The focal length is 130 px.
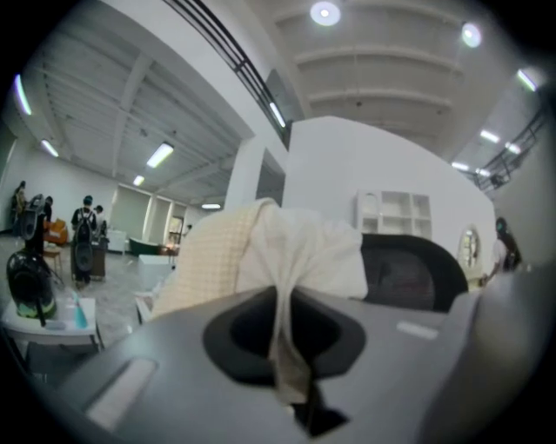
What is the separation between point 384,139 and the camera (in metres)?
1.660

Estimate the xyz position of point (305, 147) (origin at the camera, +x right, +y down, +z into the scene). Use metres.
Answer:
(0.513, -1.385, 2.190)

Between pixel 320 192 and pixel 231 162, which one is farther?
pixel 231 162

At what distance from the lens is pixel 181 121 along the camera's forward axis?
52.60 inches

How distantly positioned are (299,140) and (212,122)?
1.583 metres

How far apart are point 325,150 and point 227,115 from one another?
1.643 metres

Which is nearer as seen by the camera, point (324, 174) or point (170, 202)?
point (324, 174)

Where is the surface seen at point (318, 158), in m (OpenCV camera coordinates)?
(0.697, -1.088, 2.048)

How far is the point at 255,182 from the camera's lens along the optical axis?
147.0 cm

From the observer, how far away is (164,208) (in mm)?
4286

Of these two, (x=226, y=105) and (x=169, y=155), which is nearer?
(x=226, y=105)

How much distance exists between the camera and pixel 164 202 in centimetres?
426.6

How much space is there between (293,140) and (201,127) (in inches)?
65.82

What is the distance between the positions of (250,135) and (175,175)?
310.5 cm

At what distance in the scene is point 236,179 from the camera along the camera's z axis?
1.379m

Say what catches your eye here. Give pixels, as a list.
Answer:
- cream garment (260, 247)

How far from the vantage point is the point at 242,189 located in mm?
1310

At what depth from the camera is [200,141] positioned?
1812 mm
